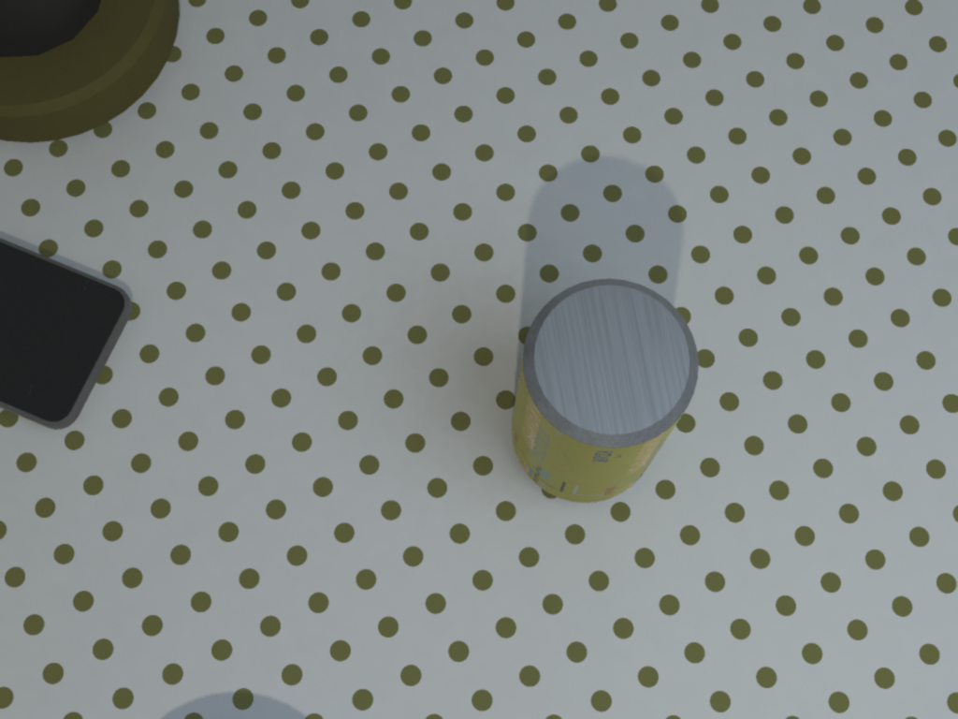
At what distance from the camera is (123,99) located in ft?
2.120

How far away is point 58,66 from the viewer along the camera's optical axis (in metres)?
0.627

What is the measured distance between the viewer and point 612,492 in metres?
0.589

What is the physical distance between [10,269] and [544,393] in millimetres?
281

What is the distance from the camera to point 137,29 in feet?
2.076

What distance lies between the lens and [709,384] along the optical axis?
624 mm

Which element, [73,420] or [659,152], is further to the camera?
[659,152]

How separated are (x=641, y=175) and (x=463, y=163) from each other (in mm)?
87

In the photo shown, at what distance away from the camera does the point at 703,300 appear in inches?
25.03

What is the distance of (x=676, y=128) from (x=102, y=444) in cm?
31.3

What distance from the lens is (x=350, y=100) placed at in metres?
0.662

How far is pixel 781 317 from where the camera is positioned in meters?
0.634

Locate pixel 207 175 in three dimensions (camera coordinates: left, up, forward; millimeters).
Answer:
(132, 89, 650)

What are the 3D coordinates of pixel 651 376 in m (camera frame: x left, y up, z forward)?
(-0.064, -0.006, 0.498)

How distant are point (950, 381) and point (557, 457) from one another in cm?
21.2

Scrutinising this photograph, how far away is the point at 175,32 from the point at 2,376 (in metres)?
0.190

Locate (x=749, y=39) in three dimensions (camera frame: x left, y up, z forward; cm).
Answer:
(-13.6, 16.1, 67.5)

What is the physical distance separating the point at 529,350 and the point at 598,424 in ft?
0.125

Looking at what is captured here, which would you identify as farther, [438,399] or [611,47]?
[611,47]

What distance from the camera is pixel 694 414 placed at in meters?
0.620
